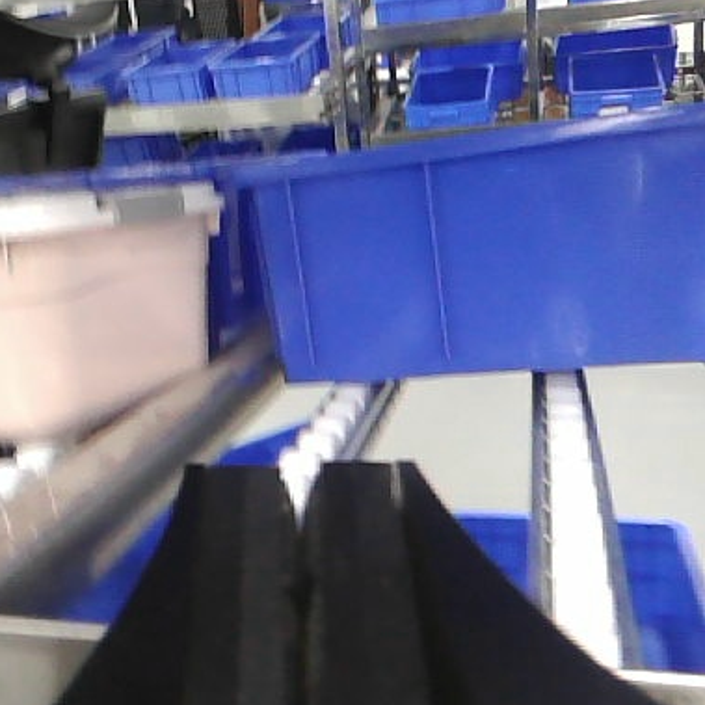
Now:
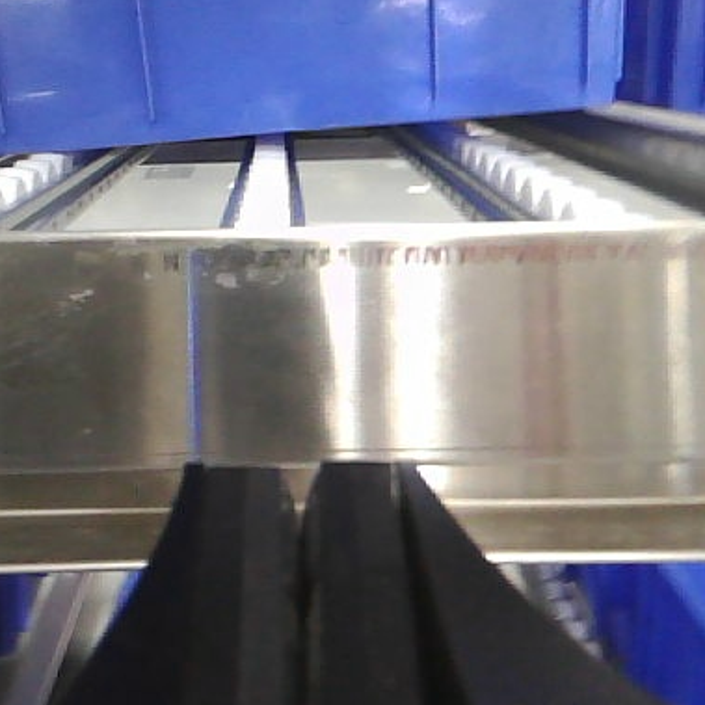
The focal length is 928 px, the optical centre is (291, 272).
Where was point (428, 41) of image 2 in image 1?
out of view
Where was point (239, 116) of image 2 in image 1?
[533, 352]
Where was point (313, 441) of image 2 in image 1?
out of view
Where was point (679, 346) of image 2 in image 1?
out of view
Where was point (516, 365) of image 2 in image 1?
out of view
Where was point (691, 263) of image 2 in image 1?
out of view
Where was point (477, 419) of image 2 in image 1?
out of view
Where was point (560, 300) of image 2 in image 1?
out of view
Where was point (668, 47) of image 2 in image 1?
out of view
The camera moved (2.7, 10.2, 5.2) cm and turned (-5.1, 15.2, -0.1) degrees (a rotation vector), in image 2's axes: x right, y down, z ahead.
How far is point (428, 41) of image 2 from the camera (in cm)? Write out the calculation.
In image 1: out of view, so can't triangulate
Depth by eye ≈ 60.3 cm
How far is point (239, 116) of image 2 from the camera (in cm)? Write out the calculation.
In image 1: (533, 352)
Lens distortion: small
Corrected for the turn = (533, 352) rotated by (5.1, -15.2, 0.1) degrees = (281, 268)
Shift in y = 268 − 116 = 152 px
Pixels from centre = 268 − 272 = -4 px
Depth = (focal length × move down − pixels from centre × move ahead) / shift = (928 × 10.2 − (-4) × 5.2) / 152 = (9465.6 − (-20.8)) / 152 = 9486.4 / 152 = 62.4 cm
